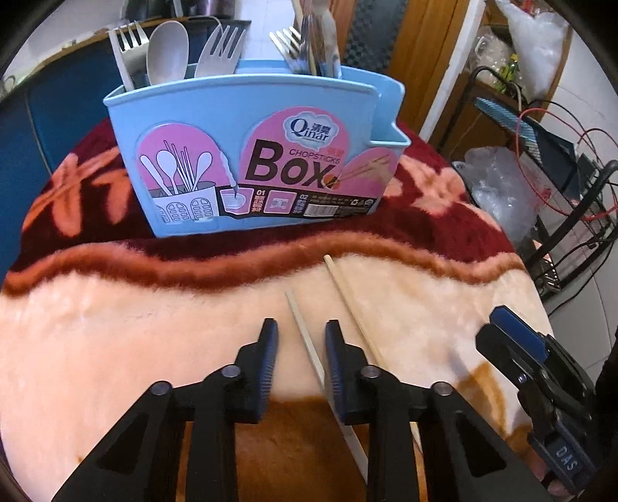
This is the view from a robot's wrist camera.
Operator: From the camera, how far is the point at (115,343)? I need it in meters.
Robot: 0.101 m
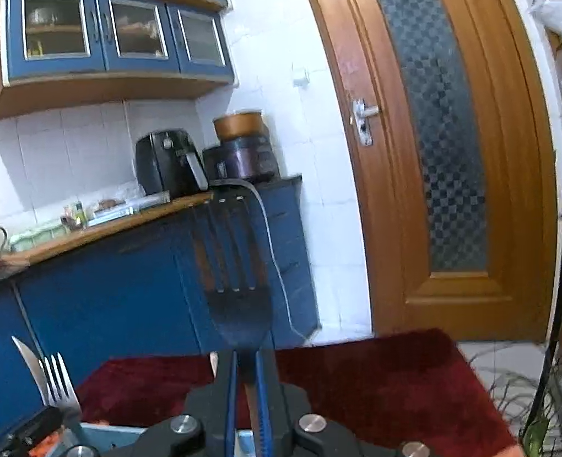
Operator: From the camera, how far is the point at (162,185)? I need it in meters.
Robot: 1.173 m
